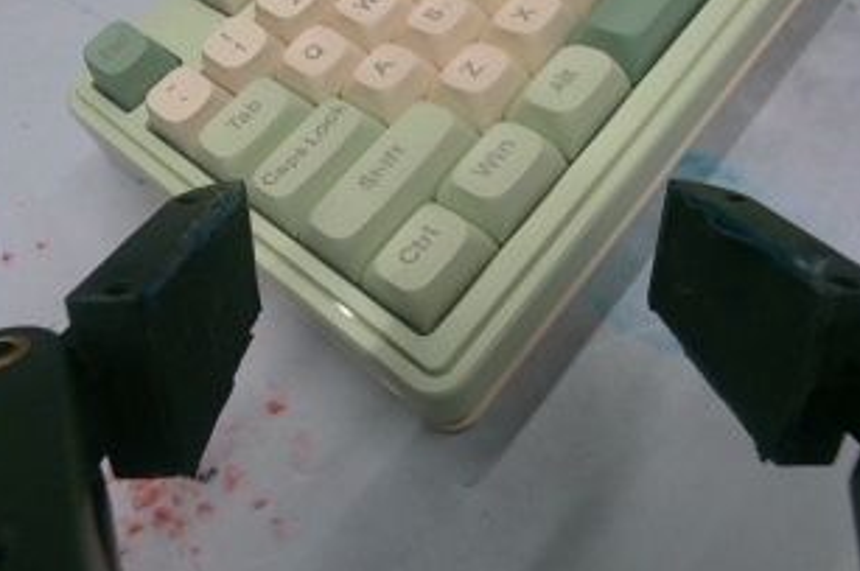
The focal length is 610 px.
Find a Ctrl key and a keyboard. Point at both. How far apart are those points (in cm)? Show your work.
Ctrl key: pixel (438, 253), depth ≈ 11.4 cm
Keyboard: pixel (449, 85), depth ≈ 13.0 cm
Gap across the image ≈ 3.6 cm
Depth gap = 13.0 − 11.4 = 1.6 cm
Total distance = √(gap across the image² + depth gap²) = √(3.6² + 1.6²) = 3.9 cm
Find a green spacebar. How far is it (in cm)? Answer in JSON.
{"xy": [640, 15], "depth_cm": 12.9}
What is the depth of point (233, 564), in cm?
12.5
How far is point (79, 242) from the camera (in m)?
0.181
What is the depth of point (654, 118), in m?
0.127
